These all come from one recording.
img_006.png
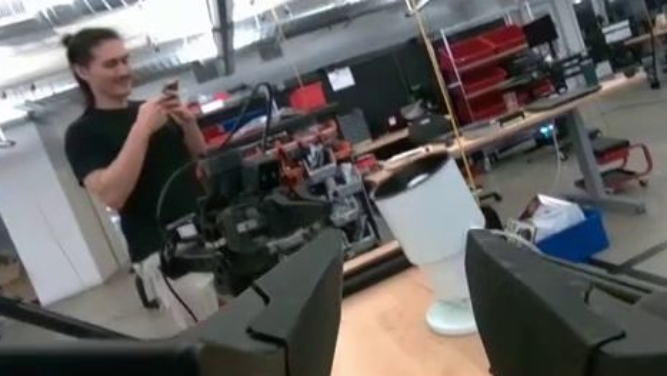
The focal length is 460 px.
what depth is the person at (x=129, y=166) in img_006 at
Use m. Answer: Approximately 1.40 m.
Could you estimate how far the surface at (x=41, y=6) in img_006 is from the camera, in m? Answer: About 3.73 m from the camera.
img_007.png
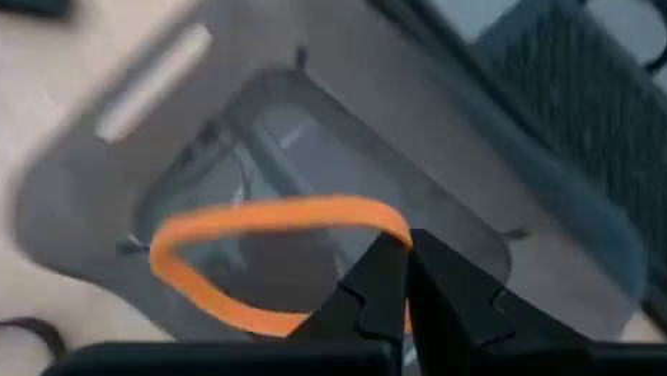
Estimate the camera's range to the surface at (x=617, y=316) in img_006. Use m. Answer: Its depth is about 0.06 m.
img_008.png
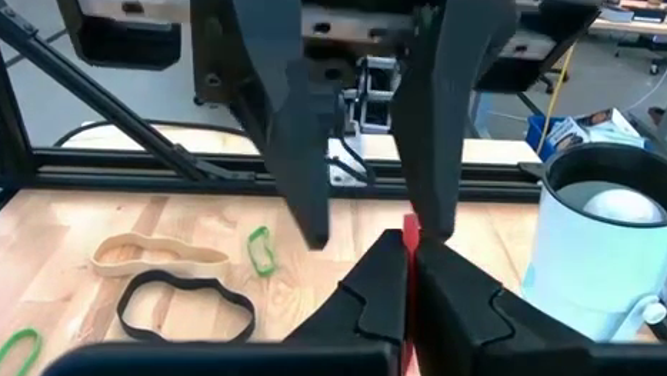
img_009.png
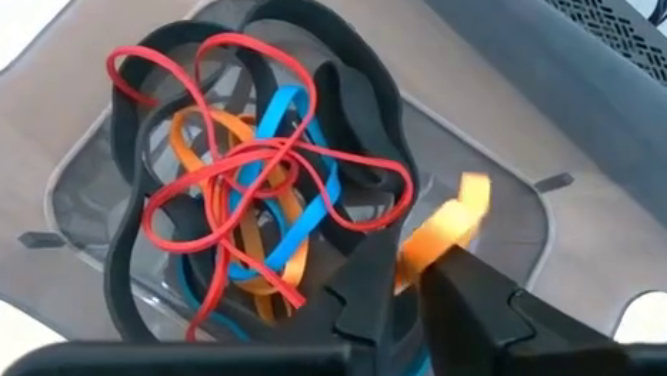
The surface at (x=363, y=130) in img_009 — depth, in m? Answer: Depth: 0.16 m.
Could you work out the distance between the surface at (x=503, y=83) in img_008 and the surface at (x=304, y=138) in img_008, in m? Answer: Roughly 0.12 m in a straight line.
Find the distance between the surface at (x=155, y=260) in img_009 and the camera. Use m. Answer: 0.17 m, roughly.
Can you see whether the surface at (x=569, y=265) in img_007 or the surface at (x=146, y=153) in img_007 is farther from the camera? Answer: The surface at (x=569, y=265) in img_007, I'd say.
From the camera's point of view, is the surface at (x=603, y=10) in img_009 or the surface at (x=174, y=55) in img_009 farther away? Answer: The surface at (x=603, y=10) in img_009 is the farther one.
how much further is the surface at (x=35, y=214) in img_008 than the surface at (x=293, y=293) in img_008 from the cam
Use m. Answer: Estimated 0.08 m.
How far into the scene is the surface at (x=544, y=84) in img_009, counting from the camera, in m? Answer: About 0.19 m from the camera.
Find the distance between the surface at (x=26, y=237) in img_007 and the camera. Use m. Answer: It's about 0.15 m away.
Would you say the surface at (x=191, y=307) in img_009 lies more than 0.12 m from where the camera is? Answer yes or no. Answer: Yes.
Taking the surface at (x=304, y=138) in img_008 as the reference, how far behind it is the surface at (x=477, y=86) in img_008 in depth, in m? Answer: Looks like 0.07 m.
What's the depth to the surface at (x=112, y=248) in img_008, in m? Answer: The depth is 0.52 m.
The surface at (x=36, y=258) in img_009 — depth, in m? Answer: Somewhere near 0.17 m.
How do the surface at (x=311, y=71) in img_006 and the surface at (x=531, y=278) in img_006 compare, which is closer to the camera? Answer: The surface at (x=531, y=278) in img_006 is closest.
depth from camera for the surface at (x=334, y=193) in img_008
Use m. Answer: Depth: 0.62 m.
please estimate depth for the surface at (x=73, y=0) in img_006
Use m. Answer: Close to 3.76 m.
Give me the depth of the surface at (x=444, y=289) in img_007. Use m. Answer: The camera is 0.07 m from the surface at (x=444, y=289) in img_007.
